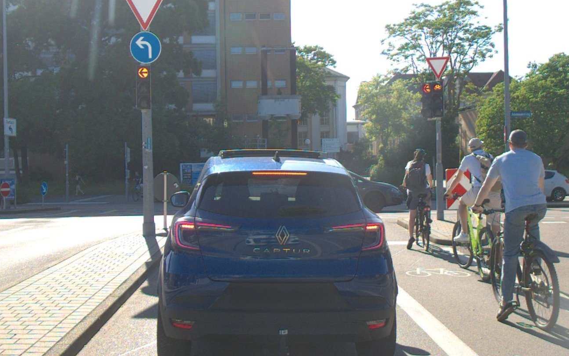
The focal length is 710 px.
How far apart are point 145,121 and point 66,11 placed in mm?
9235

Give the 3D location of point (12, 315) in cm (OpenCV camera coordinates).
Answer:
(-252, 122, 656)

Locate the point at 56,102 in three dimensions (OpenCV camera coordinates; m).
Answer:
(-15.88, -4.99, 48.99)

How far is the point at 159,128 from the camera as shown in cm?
5305

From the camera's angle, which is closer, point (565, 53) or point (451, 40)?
point (565, 53)

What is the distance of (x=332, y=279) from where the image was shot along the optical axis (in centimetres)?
486

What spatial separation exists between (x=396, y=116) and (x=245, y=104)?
1678 centimetres

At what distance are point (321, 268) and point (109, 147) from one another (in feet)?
156

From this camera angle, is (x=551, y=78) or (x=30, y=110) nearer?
(x=551, y=78)

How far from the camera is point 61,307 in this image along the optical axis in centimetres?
687

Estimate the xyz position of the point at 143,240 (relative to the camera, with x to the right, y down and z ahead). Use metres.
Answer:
(-2.54, 1.07, 12.70)

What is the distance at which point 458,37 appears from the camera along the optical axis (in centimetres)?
6448

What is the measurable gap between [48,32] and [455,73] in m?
39.9

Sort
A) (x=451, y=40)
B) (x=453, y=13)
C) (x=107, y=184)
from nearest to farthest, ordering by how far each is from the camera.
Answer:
(x=107, y=184), (x=451, y=40), (x=453, y=13)

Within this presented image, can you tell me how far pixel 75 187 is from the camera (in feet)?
174

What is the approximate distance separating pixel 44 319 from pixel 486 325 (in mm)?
4129

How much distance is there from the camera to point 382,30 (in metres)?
68.1

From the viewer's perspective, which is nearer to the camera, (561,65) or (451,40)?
(561,65)

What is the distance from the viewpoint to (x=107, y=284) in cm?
816

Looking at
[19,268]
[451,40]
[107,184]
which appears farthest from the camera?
[451,40]

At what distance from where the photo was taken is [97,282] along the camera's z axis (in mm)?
8303

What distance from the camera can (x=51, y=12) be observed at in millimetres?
48748

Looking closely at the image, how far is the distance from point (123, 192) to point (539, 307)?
149ft
